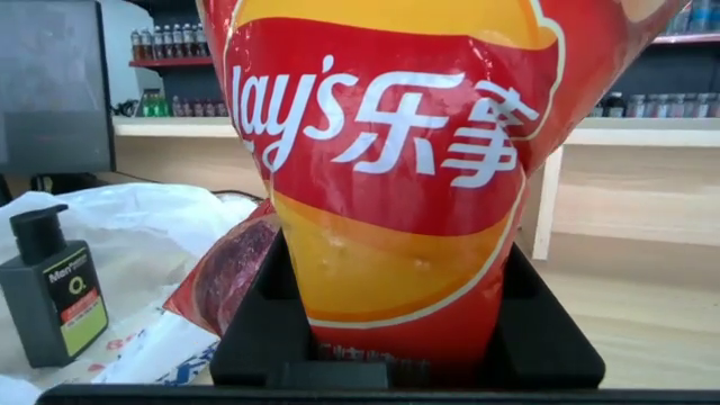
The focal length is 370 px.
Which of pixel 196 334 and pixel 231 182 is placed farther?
pixel 231 182

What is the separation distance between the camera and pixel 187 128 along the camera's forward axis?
1.883ft

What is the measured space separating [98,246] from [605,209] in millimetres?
646

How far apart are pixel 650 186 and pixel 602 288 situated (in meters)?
0.159

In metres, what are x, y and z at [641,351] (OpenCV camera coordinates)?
(0.266, 0.137, 0.348)

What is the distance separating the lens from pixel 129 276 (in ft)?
1.398

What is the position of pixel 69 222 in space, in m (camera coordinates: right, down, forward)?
(-0.302, 0.016, 0.379)

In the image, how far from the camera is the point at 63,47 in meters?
0.605

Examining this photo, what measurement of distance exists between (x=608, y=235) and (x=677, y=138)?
0.178 meters

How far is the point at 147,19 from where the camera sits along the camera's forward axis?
7.834 ft

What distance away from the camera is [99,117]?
2.001 feet

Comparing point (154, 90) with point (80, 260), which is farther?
point (154, 90)

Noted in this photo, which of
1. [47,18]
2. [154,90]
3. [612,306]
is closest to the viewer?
[612,306]

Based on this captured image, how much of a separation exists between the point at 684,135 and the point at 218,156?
67.9cm

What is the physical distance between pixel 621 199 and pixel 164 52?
2.547 m

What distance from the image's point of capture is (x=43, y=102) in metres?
0.612

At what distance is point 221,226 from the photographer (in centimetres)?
41.3

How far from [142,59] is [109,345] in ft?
8.193

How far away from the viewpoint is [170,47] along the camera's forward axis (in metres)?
2.246

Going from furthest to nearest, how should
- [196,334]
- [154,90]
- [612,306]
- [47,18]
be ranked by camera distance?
[154,90]
[47,18]
[612,306]
[196,334]

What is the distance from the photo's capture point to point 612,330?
37.7 cm

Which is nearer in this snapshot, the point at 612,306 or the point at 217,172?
the point at 612,306

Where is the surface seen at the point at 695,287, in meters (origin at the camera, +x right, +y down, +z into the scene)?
(0.409, 0.098, 0.449)
